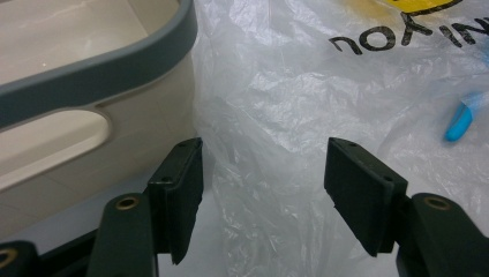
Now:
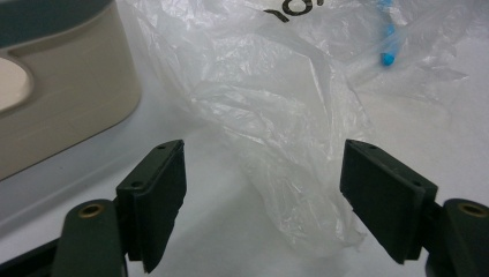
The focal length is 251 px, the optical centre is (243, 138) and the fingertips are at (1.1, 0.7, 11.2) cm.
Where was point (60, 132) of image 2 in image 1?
[126, 164]
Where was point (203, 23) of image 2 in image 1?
[262, 39]
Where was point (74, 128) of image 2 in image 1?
[137, 162]
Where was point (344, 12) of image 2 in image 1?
[430, 55]
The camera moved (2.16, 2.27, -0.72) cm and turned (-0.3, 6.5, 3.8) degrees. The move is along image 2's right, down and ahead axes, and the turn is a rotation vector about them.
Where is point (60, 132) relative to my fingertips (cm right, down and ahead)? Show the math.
Match in image 1: (126, 164)
Lens distortion: small
Without the rotation = (126, 164) rotated by (0.3, -6.5, -3.8) degrees = (91, 173)
Shift in y = 173 - 132 = 41 px
Pixels from centre = 173 - 138 = 35 px
Depth = (focal length * move down - pixels from centre * move ahead) / shift = (251 * 2.27 - 35 * (-0.72)) / 41 = (569.77 - (-25.2)) / 41 = 594.97 / 41 = 14.5 cm
Right of the camera = (x - centre x) * depth / focal length = (60 - 243) * 14.5 / 251 = -10.6 cm
Down from the camera = (y - centre y) * depth / focal length = (132 - 138) * 14.5 / 251 = -0.3 cm
From the fingertips = (right, down, depth) - fingertips = (-10.6, -0.3, 14.5) - (1.1, 0.7, 11.2) = (-11.7, -1.0, 3.3) cm
Would the fingertips close on that exact spot? no
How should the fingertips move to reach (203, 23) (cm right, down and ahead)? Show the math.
Match in image 1: (262, 39)
Lens distortion: small
Without the rotation = (262, 39) rotated by (0.3, -6.5, -3.8) degrees = (227, 37)
Shift in x = 227 - 203 = 24 px
Pixels from centre = 227 - 243 = -16 px
Depth = (focal length * move right - pixels from centre * move ahead) / shift = (251 * 2.16 - (-16) * (-0.72)) / 24 = (542.16 - 11.52) / 24 = 530.64 / 24 = 22.1 cm
Right of the camera = (x - centre x) * depth / focal length = (203 - 243) * 22.1 / 251 = -3.5 cm
Down from the camera = (y - centre y) * depth / focal length = (23 - 138) * 22.1 / 251 = -10.1 cm
From the fingertips = (right, down, depth) - fingertips = (-3.5, -10.1, 22.1) - (1.1, 0.7, 11.2) = (-4.6, -10.8, 10.9) cm
Would the fingertips close on that exact spot? no
